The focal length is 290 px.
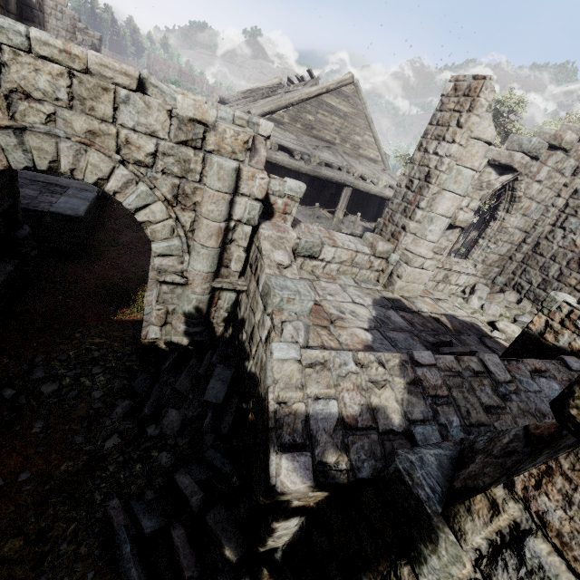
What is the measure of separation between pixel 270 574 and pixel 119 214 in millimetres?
13573

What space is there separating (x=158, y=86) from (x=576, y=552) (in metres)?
5.83

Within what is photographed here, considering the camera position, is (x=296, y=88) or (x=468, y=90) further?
(x=296, y=88)

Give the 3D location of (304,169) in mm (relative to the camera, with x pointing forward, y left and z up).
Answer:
(12297, -596, 5092)

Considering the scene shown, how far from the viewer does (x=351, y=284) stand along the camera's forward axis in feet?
26.4

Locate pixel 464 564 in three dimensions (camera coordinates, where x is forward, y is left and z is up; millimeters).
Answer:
(1619, -974, -1531)

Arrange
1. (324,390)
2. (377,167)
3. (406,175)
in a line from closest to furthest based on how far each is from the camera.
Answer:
(324,390) < (406,175) < (377,167)

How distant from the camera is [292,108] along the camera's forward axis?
43.3 feet

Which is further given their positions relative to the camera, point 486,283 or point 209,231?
point 486,283

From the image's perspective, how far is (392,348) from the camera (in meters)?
5.79

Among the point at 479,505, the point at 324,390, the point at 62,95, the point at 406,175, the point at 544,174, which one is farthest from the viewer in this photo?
the point at 544,174

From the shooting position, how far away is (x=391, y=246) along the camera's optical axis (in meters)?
8.31

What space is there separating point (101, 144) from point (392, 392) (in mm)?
5086

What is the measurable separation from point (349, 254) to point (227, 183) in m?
4.31

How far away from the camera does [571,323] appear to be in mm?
4652

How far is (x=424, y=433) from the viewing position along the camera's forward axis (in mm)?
2799

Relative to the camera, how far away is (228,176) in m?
4.74

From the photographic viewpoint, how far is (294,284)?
5031mm

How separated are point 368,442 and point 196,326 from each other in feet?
14.4

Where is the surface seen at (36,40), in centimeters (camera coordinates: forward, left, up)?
(344, 300, 296)

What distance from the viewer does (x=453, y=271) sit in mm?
9914

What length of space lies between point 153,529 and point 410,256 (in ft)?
25.3

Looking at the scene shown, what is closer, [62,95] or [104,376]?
[62,95]
